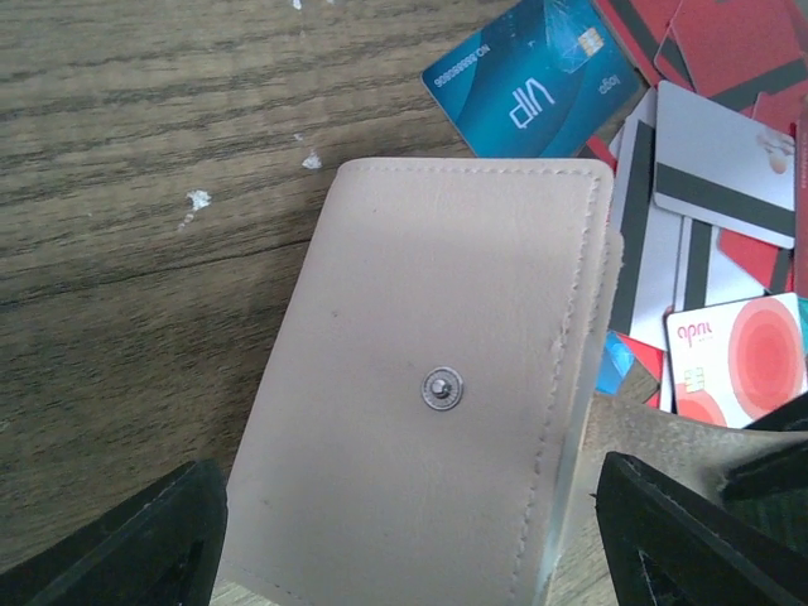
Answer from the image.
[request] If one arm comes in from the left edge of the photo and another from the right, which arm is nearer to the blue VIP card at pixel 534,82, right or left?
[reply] Right
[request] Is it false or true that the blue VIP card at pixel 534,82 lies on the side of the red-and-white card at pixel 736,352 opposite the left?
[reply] False
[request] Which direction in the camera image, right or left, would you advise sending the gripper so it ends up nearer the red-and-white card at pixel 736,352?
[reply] Right
